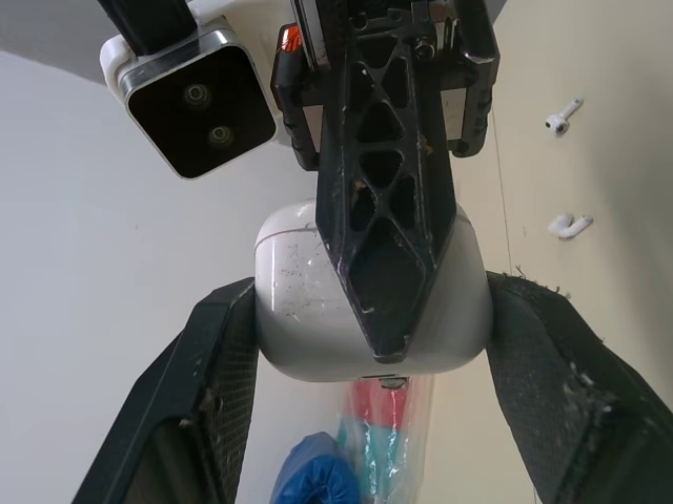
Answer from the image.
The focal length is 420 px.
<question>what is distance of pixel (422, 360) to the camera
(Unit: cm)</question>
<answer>8.7cm.</answer>
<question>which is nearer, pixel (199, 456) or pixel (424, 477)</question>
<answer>Pixel (199, 456).</answer>
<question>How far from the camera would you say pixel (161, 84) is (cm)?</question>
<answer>12.3cm.</answer>
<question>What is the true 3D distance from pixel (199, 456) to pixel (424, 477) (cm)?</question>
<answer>42.3cm.</answer>
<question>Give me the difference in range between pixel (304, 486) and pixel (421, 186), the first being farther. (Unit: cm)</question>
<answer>41.7cm.</answer>
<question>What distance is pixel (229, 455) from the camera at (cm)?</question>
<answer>7.0cm.</answer>
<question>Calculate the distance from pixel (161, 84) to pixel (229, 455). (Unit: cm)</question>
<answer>10.7cm.</answer>
